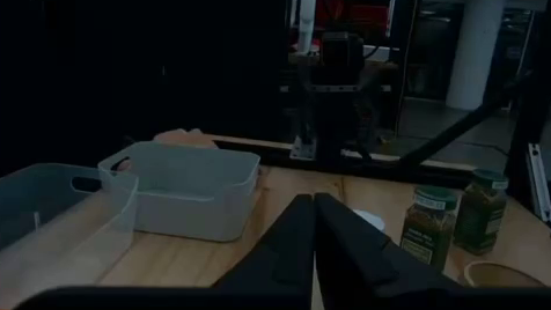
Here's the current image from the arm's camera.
Input: Estimate the true distance between the surface at (230, 226) and the surface at (476, 74).
Output: My estimate is 4612 mm.
Input: Could you estimate how far the surface at (417, 100) is from the camera?
Output: About 4488 mm from the camera.
Input: Taking the surface at (243, 174) as the reference, how far behind it is the surface at (476, 74) in depth?
Output: The surface at (476, 74) sits 3708 mm further back.
Input: If I drew a straight line from the surface at (417, 100) to the surface at (251, 155), how long would it be?
Output: Just about 4351 mm.
Input: What's the distance from my viewpoint to the surface at (146, 204)?
Output: It's 458 mm away.
